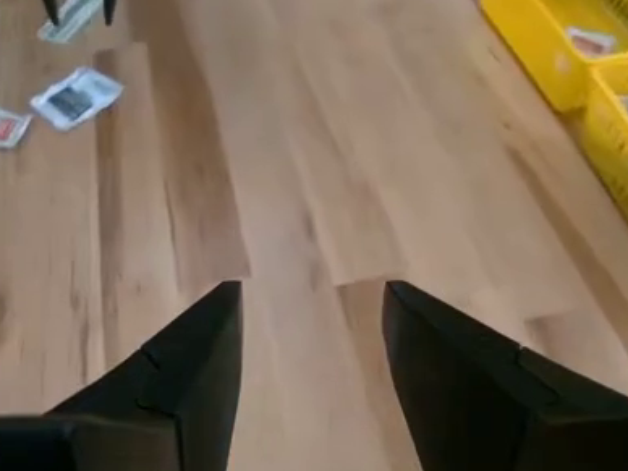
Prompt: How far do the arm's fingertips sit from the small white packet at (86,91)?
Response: 34 cm

